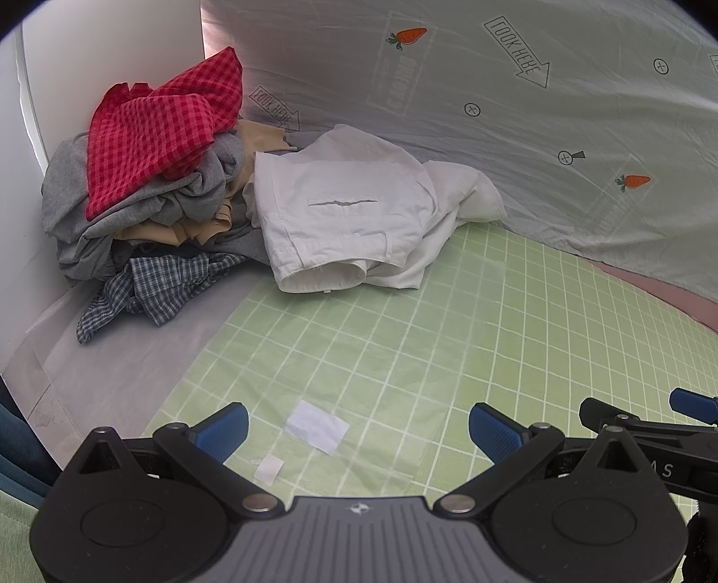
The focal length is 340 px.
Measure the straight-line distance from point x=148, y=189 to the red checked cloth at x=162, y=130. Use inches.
Just about 2.9 inches.

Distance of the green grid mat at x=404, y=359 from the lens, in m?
0.378 meters or so.

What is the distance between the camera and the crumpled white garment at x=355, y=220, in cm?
Somewhere near 42.8 centimeters.

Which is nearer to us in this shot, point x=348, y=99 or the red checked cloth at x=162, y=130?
The red checked cloth at x=162, y=130, I think.

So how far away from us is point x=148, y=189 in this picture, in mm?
Its depth is about 314 millimeters.

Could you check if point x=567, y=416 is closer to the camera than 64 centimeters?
yes

